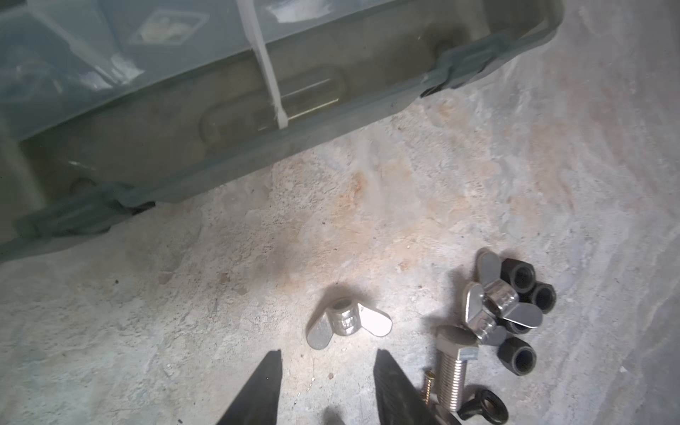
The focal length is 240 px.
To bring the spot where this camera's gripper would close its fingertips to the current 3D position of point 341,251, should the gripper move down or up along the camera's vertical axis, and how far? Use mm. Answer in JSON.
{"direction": "up", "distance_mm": 35}

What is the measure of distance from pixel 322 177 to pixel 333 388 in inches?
5.35

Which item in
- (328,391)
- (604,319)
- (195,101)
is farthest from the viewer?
(604,319)

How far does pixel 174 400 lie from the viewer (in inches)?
5.96

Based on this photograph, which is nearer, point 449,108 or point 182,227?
point 182,227

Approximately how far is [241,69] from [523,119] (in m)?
0.20

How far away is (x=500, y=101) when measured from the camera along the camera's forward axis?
0.576 ft

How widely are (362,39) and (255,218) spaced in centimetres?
13.1

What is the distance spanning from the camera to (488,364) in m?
0.18

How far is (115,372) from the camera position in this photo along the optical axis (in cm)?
14.6

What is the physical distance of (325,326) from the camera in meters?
0.16

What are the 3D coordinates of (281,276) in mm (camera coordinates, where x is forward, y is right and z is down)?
(158, -31, 31)

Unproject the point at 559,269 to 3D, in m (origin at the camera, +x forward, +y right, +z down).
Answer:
(0.188, 0.184, 0.031)

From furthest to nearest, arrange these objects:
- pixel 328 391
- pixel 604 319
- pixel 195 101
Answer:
pixel 604 319, pixel 328 391, pixel 195 101

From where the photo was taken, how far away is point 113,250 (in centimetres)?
14.4

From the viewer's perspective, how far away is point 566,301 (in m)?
0.19

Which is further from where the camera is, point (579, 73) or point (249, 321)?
point (579, 73)

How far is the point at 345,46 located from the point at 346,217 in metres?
0.10

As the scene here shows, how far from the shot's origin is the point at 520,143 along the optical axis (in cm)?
17.9

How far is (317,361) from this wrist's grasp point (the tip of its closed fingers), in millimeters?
78

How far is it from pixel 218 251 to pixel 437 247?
152 millimetres

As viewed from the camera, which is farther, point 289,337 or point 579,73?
point 579,73

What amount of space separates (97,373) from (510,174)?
0.31 m

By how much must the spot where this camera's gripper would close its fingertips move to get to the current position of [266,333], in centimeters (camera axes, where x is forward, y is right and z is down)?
(6.4, -4.0, 1.5)

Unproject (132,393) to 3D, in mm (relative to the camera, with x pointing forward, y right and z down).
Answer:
(148, -123, 97)

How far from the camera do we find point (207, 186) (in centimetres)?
13.6

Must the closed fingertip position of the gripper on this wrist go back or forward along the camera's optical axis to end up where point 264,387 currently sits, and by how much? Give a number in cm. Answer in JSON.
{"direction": "back", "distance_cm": 2.4}
